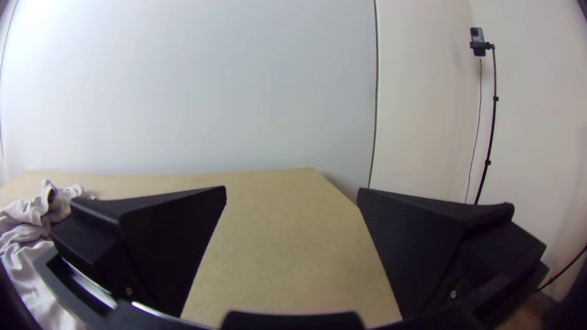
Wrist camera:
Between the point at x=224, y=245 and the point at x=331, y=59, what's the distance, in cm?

57.7 centimeters

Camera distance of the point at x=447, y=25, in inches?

30.1 inches

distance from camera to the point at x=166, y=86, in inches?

19.1 inches

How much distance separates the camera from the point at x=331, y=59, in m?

0.615 meters

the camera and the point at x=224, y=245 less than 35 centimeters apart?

yes

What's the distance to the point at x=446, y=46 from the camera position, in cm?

78.4 centimeters

